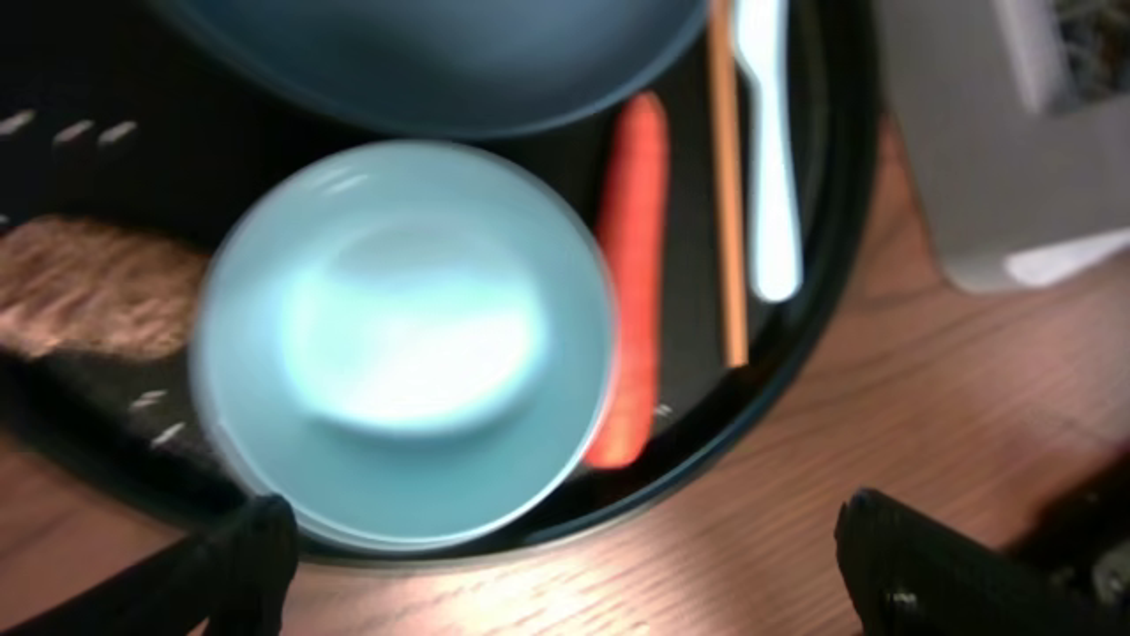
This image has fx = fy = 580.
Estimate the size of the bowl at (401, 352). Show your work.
True size ≈ 12.5 cm
Edges: (191, 346), (611, 346)
Size in pixels = 611 - 191 = 420 px
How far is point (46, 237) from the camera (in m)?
0.17
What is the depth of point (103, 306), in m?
0.17
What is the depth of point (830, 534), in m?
0.27
